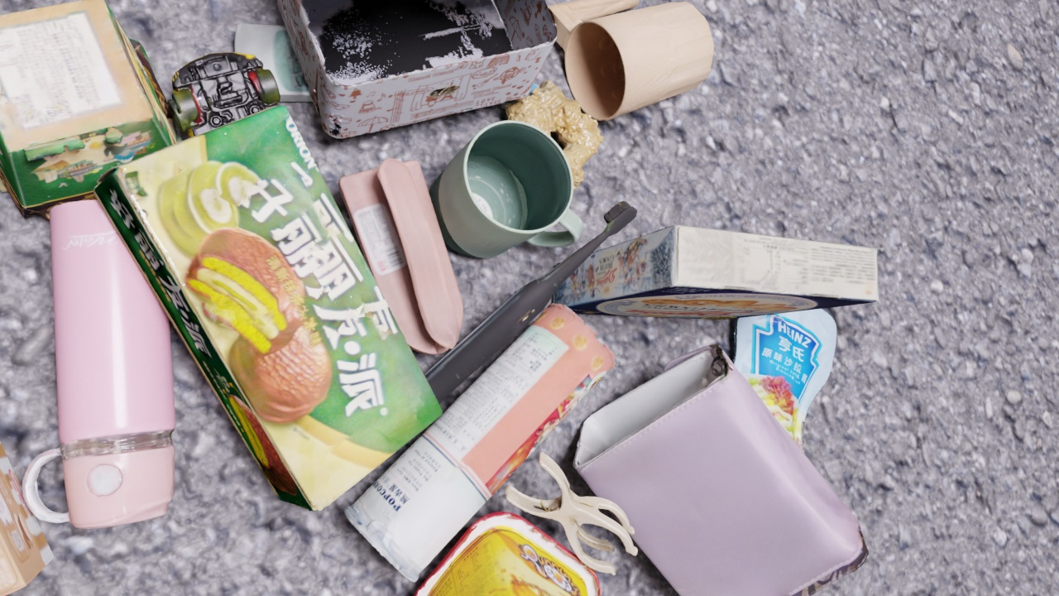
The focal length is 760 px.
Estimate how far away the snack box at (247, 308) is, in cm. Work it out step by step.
Opposite edges: (184, 140), (377, 466)
Physical size parallel to the image plane ≈ 24.8 cm
Size in the image = √((377 − 184)² + (466 − 140)²) = 379 px
Distance from the camera = focal length × physical size / size in the image = 760 × 24.8 / 379 = 49.7 cm
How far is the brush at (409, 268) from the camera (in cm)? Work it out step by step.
Opposite edges: (376, 167), (438, 354)
Physical size parallel to the image plane ≈ 14.6 cm
Size in the image = √((438 − 376)² + (354 − 167)²) = 197 px
Distance from the camera = focal length × physical size / size in the image = 760 × 14.6 / 197 = 56.3 cm
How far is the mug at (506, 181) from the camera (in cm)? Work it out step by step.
Opposite edges: (431, 187), (574, 187)
Physical size parallel to the image plane ≈ 11.0 cm
Size in the image = 574 − 431 = 143 px
Distance from the camera = focal length × physical size / size in the image = 760 × 11.0 / 143 = 58.5 cm
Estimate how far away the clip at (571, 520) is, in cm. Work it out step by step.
Opposite edges: (509, 485), (616, 573)
Physical size parallel to the image plane ≈ 10.0 cm
Size in the image = √((616 − 509)² + (573 − 485)²) = 139 px
Distance from the camera = focal length × physical size / size in the image = 760 × 10.0 / 139 = 54.7 cm
